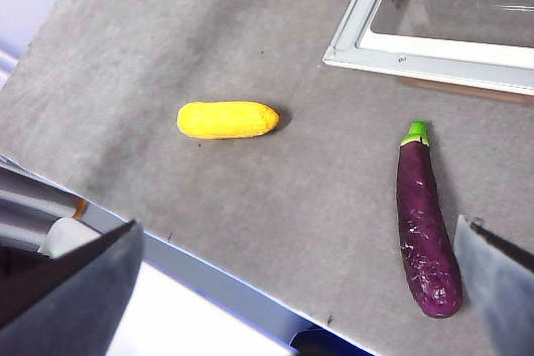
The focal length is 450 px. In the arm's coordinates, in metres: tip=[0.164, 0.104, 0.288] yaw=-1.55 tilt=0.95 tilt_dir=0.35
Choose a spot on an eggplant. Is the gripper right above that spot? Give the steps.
Eggplant: at (433, 277)
Where the gripper would land: (456, 347)
Gap right in the picture: about -0.003 m
Gap up in the picture: about 0.043 m
Picture right, in the arm's axes = (cos(yaw), sin(yaw)) = (cos(-1.55), sin(-1.55)) = (0.021, -1.000)
Picture up, in the arm's axes = (-sin(yaw), cos(yaw)) = (1.000, 0.021)
Move = gap right * picture right + gap up * picture up = -0.003 * (0.021, -1.000) + 0.043 * (1.000, 0.021) = (0.043, 0.004) m
New position = tip + move = (0.164, 0.104) + (0.043, 0.004) = (0.207, 0.108) m
Length of the move = sqrt(0.043^2 + 0.004^2) = 0.043 m
Lined up (within 0.02 m)? 0.043 >= 0.02, so no
